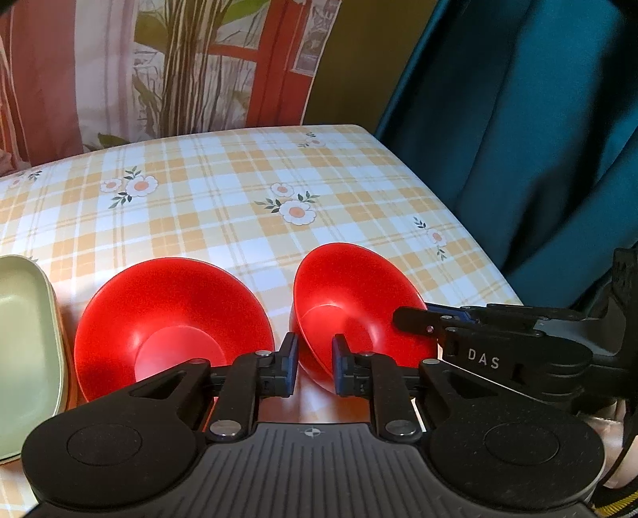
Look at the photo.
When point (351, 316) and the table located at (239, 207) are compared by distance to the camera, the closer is point (351, 316).
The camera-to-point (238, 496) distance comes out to 3.9 cm.
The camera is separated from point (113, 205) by 25.8 cm.
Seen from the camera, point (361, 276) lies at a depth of 22.8 cm.
